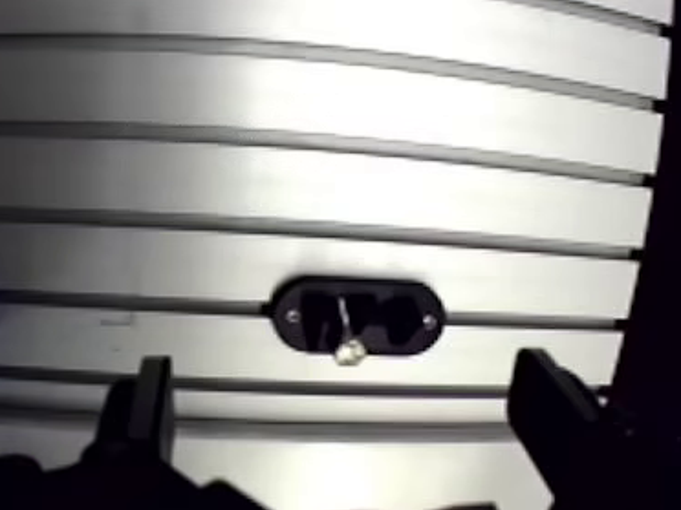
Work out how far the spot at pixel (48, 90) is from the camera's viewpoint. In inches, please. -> 13.8 inches
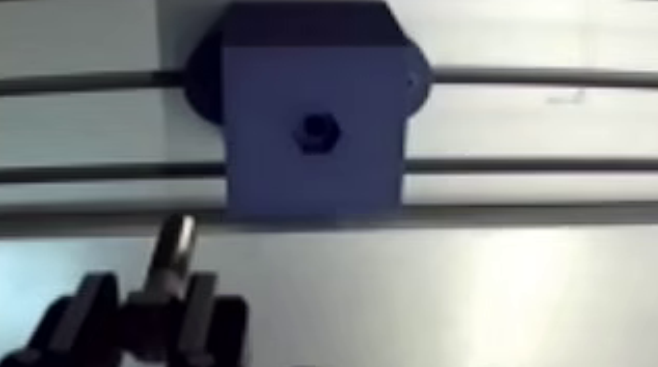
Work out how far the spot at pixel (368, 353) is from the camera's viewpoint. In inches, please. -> 17.9 inches
